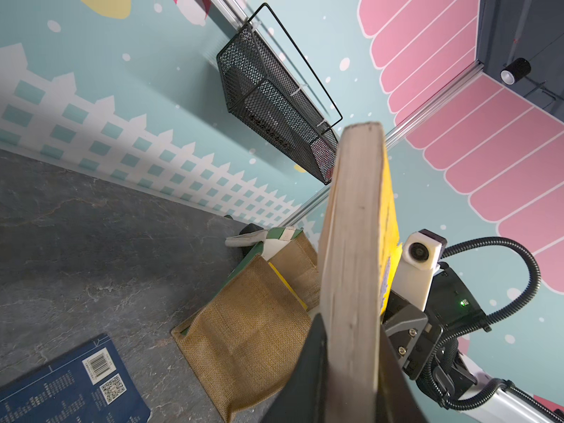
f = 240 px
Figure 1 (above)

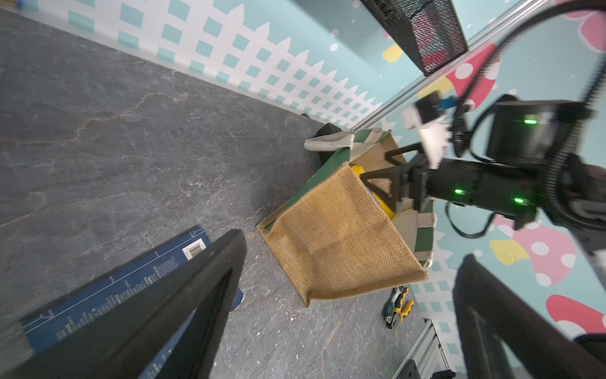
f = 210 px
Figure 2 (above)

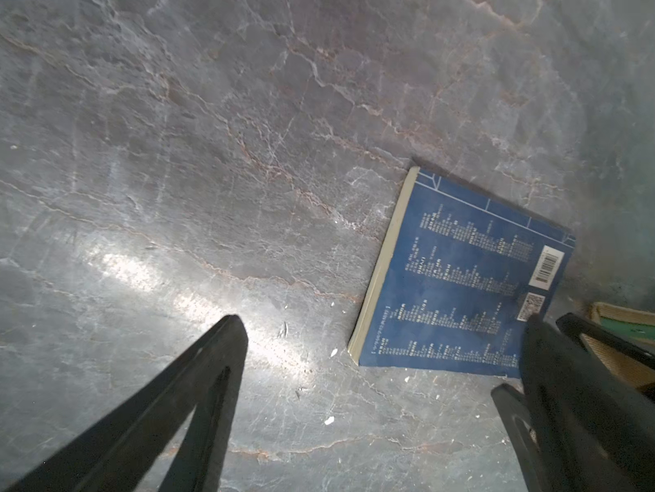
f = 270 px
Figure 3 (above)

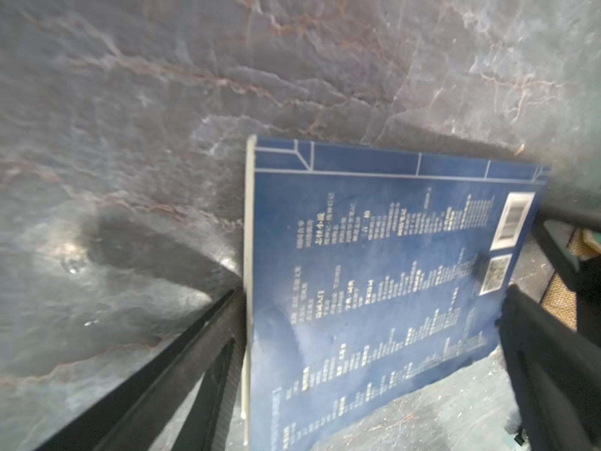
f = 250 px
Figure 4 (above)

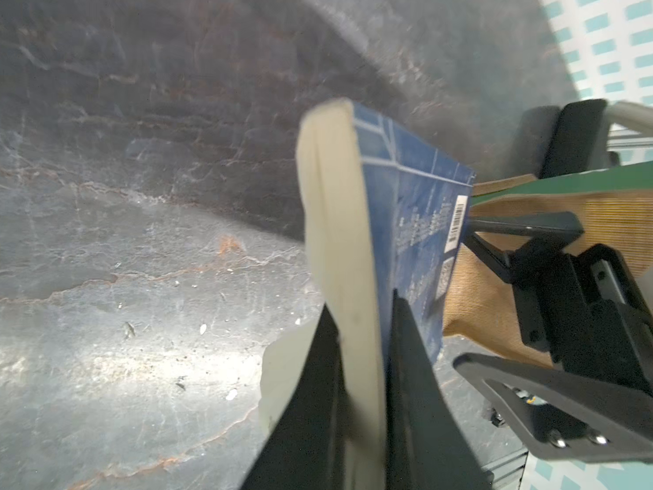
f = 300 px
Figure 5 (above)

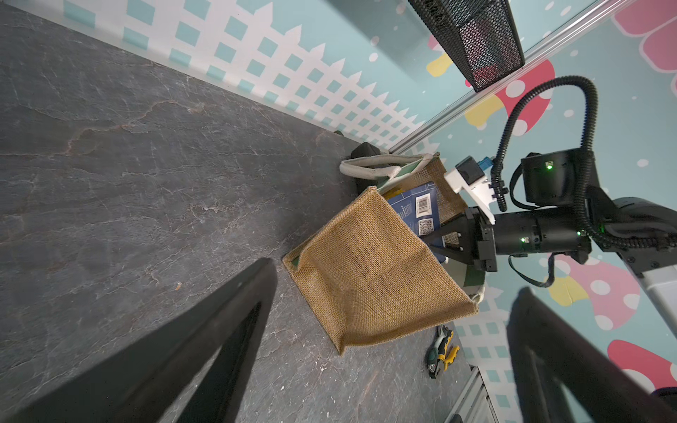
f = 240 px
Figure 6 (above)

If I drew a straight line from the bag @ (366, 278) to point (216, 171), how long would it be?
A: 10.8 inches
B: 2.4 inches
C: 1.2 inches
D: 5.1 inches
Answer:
A
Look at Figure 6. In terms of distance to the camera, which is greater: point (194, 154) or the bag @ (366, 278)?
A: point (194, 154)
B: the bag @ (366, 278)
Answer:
A
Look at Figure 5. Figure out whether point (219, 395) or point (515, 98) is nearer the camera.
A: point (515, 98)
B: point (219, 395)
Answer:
B
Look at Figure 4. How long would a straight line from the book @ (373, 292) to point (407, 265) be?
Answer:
0.8 inches.
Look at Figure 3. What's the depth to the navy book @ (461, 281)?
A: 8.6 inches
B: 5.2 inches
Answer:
A
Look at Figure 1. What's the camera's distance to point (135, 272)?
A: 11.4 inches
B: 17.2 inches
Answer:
B
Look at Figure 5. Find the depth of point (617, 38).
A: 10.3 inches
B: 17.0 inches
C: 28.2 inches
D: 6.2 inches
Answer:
B
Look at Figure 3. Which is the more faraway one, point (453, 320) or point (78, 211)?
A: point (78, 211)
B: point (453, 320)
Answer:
B
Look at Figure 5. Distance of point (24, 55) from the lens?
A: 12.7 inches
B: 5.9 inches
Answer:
B
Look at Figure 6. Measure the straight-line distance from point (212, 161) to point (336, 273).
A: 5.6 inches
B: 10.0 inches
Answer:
B
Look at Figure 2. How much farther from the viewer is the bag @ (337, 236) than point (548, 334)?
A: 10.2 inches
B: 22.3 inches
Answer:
A
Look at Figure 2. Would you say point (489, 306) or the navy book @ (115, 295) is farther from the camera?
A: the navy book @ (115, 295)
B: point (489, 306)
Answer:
A
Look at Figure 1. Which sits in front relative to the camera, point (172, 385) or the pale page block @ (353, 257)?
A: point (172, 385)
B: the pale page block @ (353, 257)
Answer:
B
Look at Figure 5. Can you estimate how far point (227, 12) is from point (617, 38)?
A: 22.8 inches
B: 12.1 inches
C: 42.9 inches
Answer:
A
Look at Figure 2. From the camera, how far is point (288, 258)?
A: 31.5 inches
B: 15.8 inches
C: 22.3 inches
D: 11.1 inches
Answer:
B
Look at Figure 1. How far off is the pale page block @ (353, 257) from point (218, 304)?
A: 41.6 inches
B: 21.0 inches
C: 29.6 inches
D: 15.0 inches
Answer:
D
